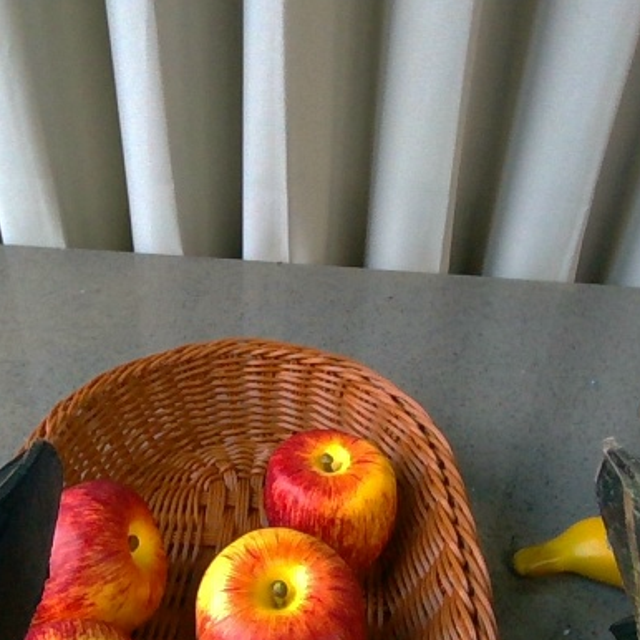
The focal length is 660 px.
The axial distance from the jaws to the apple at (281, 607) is 9.7 cm.
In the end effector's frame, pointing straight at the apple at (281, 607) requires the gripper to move down.
